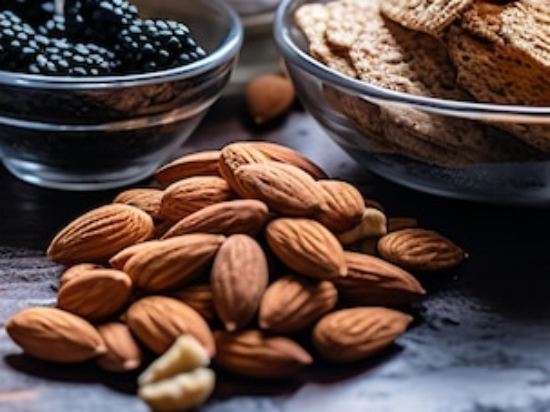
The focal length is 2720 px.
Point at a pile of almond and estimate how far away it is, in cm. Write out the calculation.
Location: (231, 276)
Endpoints: (6, 323), (460, 247)
Apparent size = √((460 - 6)² + (323 - 247)²) = 460 px
Real size ≈ 11.3 cm
Depth = focal length · real size / apparent size = 2720 · 11.3 / 460 = 66.8 cm
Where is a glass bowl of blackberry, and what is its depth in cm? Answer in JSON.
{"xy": [77, 66], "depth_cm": 71.7}
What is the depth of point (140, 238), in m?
0.688
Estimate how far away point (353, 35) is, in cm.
73.1
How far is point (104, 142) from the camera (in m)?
0.721
